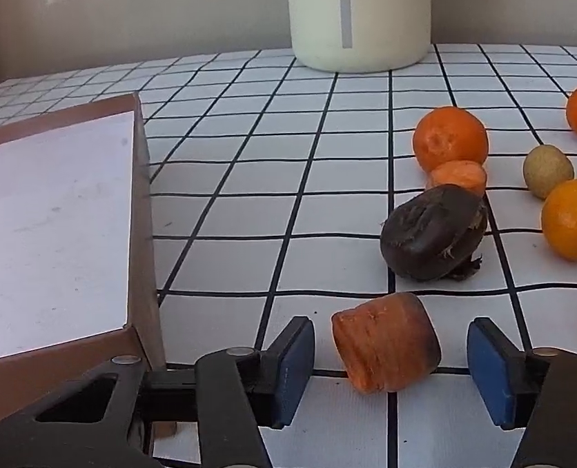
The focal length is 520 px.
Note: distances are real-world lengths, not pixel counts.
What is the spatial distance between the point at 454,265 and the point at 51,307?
0.17 metres

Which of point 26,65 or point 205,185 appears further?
point 26,65

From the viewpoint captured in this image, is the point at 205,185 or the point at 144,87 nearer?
the point at 205,185

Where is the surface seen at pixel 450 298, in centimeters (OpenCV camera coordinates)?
(6.0, 2.5, 18.7)

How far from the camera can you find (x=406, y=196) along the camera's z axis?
25.2 cm

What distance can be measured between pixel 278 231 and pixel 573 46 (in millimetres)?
428

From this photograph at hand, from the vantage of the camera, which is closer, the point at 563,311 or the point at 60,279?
the point at 563,311

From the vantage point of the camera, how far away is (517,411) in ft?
0.30

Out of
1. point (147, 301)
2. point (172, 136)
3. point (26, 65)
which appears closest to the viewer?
point (147, 301)

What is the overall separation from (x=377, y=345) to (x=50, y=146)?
0.803 ft

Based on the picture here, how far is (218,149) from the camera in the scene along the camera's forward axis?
32.6cm

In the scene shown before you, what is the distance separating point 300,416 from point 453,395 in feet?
0.16

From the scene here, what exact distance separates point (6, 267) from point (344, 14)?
0.32 meters

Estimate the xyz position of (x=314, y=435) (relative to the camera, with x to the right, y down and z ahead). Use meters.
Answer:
(0.006, 0.060, 0.146)

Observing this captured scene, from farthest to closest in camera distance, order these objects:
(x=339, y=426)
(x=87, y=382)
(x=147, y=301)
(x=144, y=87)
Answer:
(x=144, y=87) → (x=147, y=301) → (x=339, y=426) → (x=87, y=382)

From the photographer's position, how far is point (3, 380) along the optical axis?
0.12 m

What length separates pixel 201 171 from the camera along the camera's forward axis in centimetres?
30.3

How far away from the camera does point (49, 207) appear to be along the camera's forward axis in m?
0.28

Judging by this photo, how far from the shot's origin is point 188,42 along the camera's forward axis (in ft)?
1.91

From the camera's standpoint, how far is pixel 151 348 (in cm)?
14.6

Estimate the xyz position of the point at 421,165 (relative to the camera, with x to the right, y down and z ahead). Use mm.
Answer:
(68, -36, 258)

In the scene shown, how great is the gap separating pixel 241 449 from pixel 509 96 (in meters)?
0.36

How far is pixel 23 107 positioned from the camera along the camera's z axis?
48.7 cm
